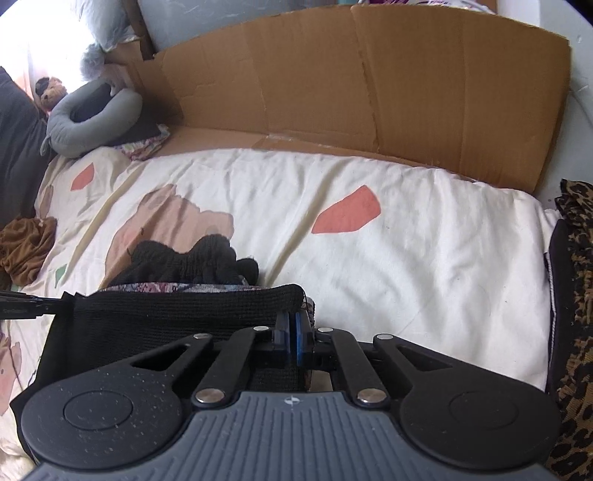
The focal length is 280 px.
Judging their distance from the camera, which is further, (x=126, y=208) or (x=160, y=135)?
(x=160, y=135)

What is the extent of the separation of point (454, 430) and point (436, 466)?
0.011m

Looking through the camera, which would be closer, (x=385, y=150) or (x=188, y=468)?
(x=188, y=468)

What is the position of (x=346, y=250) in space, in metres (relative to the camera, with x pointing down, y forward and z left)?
(-0.003, 0.254, -0.047)

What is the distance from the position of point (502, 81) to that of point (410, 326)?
0.260 meters

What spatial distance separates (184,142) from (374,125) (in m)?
0.416

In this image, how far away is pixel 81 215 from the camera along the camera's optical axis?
0.405 m

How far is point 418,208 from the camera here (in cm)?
26.2

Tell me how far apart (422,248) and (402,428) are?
21.4 cm

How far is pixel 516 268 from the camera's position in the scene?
0.190m

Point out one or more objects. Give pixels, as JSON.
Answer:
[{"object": "garment", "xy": [167, 315]}]

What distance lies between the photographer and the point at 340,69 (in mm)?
293

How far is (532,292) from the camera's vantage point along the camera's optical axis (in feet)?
0.554

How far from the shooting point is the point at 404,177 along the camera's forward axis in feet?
0.962

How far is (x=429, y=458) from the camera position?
0.122ft

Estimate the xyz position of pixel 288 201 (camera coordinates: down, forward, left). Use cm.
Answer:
(-6.0, 31.3, 0.9)

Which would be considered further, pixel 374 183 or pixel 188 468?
pixel 374 183

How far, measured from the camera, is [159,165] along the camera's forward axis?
17.55 inches
